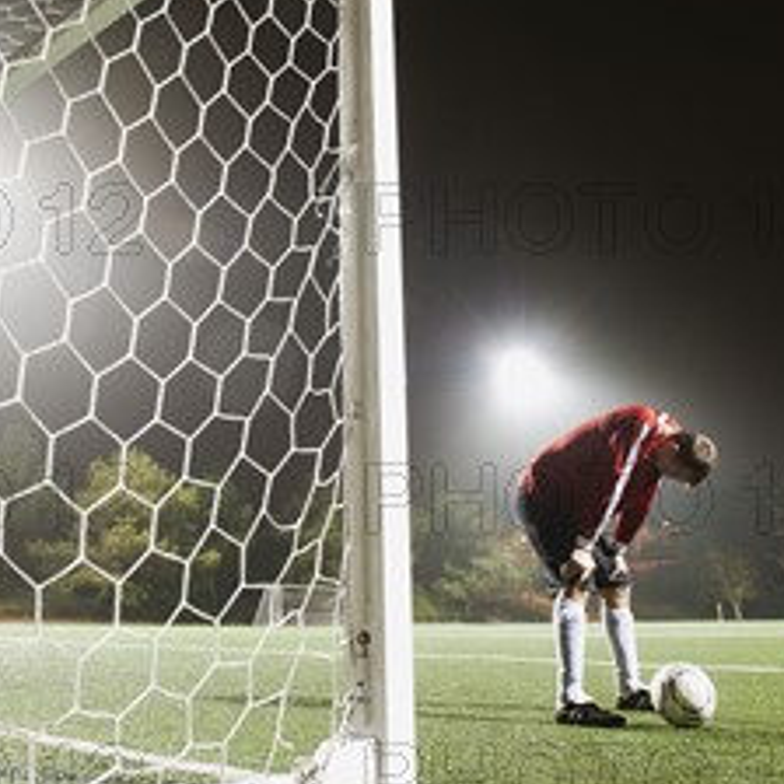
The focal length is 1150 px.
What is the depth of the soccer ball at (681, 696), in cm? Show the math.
Edges: (652, 696), (717, 696)
Physical size: about 21.5 cm
Size in the image = 717 - 652 = 65 px
Depth = focal length * physical size / size in the image = 1150 * 21.5 / 65 = 380.4 cm
